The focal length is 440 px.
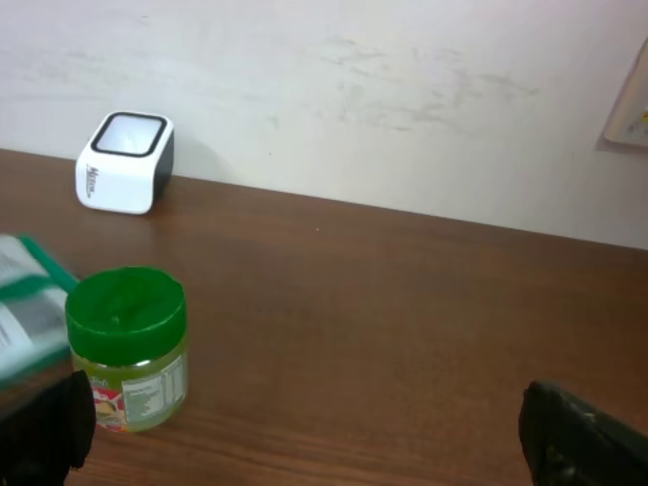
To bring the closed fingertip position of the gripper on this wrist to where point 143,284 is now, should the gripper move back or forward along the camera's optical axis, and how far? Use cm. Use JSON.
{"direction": "forward", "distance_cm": 16.8}

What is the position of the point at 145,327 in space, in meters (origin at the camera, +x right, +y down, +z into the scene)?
(-0.097, 0.046, 0.232)

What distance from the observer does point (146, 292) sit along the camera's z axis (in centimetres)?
25.6

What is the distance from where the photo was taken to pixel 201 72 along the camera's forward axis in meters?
0.559

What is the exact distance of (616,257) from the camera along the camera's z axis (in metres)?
0.616

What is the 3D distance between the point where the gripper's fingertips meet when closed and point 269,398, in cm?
22.9

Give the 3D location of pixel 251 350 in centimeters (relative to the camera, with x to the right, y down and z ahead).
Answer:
(-5.8, 8.6, 34.7)

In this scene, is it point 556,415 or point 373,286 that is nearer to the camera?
point 556,415

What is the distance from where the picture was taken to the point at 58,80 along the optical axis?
57.1cm

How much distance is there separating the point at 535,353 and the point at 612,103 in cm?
35.1

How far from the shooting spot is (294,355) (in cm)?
35.0

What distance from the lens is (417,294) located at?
1.497ft

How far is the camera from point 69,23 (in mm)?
537

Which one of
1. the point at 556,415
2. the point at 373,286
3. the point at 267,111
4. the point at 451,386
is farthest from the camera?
the point at 267,111

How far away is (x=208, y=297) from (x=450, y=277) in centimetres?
26.6

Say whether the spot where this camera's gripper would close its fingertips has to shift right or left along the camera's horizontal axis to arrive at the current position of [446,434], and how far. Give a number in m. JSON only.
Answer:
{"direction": "right", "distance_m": 0.090}

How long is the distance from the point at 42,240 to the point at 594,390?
20.83 inches

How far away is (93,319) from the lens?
0.758 ft

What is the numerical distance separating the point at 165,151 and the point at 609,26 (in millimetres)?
536

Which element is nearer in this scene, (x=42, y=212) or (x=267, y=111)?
(x=42, y=212)

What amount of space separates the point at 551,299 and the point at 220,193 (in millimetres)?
423

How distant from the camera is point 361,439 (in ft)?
0.959

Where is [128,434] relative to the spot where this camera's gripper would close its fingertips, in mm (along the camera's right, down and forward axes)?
(-116, 85, 170)

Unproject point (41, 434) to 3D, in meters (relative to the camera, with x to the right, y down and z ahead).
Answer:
(-0.052, 0.035, 0.077)

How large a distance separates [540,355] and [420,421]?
155 millimetres

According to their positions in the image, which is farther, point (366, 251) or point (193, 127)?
point (193, 127)

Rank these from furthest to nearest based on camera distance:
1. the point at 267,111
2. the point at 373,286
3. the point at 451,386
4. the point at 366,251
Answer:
the point at 267,111
the point at 366,251
the point at 373,286
the point at 451,386
